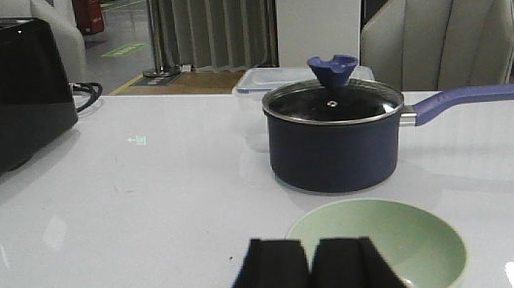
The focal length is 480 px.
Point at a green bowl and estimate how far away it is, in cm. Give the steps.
Position in the image: (401, 248)
Edge pixels: (305, 216), (464, 269)
Size in the image = √((464 − 305)² + (269 − 216)²) = 168 px
Real size ≈ 13.2 cm
Distance from the camera = focal length × real size / size in the image = 480 × 13.2 / 168 = 37.7 cm
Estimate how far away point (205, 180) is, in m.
0.592
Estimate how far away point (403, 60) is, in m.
1.641
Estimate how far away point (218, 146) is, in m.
0.692
